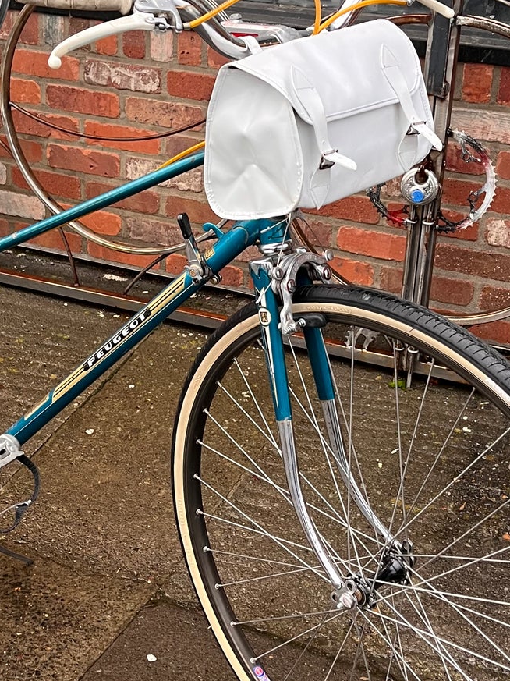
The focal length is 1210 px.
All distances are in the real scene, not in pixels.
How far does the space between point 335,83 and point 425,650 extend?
1.29 meters

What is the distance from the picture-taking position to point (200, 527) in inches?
90.8

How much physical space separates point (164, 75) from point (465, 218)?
1.00 meters

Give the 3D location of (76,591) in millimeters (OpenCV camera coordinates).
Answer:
(-393, 552, 2674)

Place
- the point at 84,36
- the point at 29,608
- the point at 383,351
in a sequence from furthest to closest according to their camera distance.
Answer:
the point at 383,351, the point at 29,608, the point at 84,36

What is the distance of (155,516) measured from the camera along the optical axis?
2933mm

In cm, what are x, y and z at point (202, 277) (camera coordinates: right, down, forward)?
(-9, -11, 207)

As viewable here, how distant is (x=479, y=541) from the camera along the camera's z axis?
285cm

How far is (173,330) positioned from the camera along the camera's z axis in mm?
3783

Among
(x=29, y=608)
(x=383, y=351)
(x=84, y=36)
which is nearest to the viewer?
(x=84, y=36)

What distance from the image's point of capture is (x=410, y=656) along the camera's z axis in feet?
8.26

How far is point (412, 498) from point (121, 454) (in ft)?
2.49

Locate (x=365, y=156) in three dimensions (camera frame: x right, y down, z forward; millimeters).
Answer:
(166, -278, 1817)

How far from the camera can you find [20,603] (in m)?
2.64

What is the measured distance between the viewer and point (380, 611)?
7.06ft

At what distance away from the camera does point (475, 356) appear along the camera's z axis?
1853 mm

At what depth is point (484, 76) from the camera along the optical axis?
321cm

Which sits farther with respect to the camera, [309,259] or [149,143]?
[149,143]

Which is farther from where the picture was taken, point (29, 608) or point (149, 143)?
point (149, 143)

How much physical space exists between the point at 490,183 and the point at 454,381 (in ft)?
2.01

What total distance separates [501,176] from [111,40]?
1240 millimetres

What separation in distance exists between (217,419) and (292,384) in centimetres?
42
